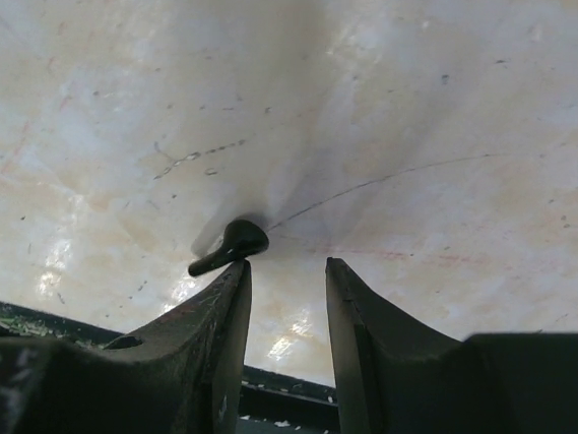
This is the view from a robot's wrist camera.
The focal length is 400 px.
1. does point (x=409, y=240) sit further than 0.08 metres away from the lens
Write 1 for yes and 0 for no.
1
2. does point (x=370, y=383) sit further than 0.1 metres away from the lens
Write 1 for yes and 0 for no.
0
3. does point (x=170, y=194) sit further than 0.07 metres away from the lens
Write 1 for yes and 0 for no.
1
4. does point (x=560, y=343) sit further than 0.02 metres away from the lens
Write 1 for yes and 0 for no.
1
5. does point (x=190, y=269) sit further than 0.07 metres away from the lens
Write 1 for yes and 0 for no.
1
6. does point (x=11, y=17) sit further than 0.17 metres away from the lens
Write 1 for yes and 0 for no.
0
